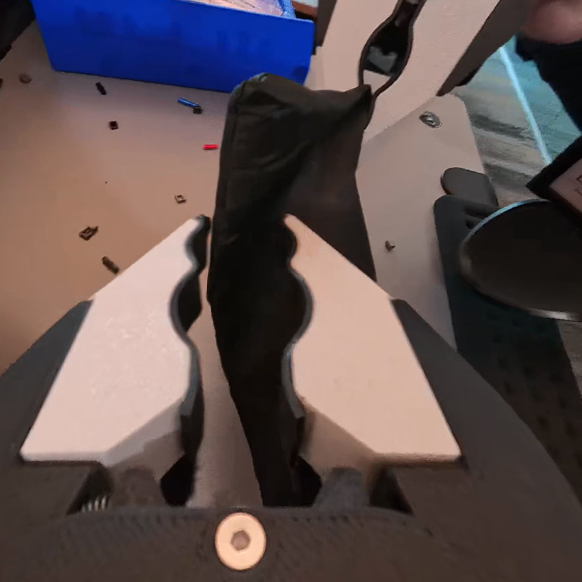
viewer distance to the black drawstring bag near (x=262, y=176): 122 mm.
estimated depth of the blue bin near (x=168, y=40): 387 mm.
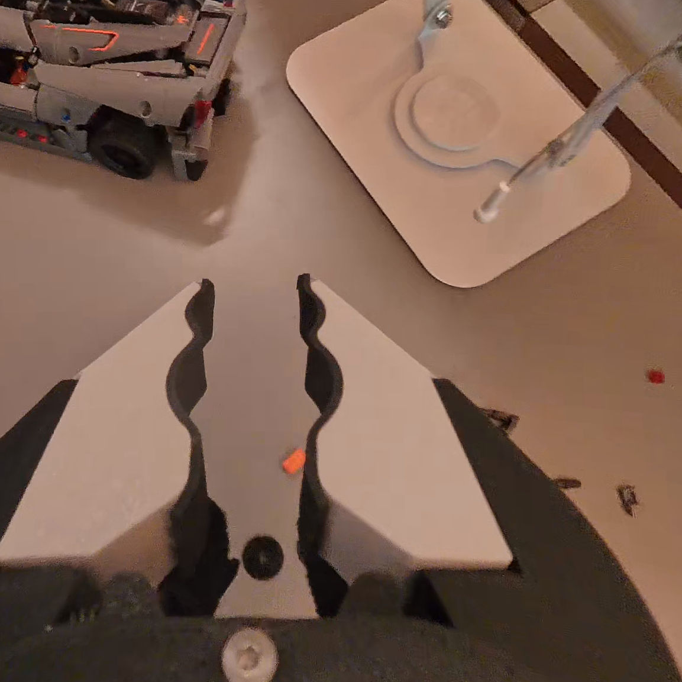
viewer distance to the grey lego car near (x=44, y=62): 259 mm.
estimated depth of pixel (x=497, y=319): 337 mm.
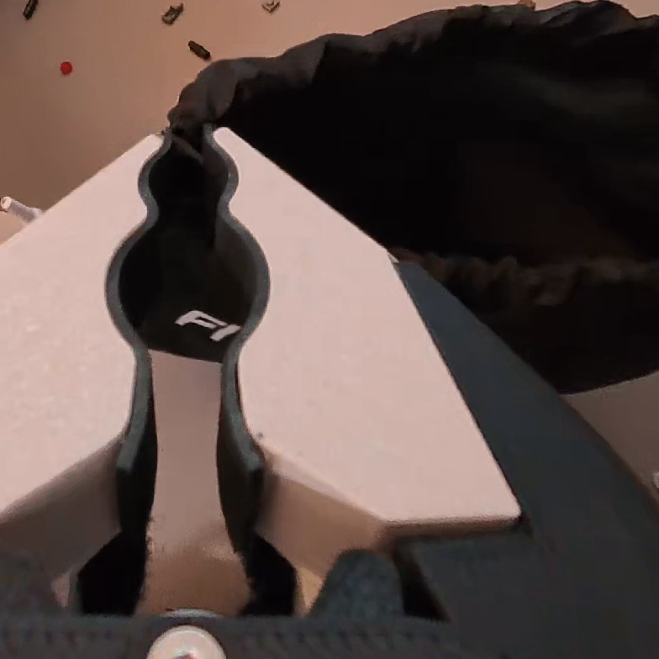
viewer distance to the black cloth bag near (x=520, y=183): 175 mm.
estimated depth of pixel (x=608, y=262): 154 mm.
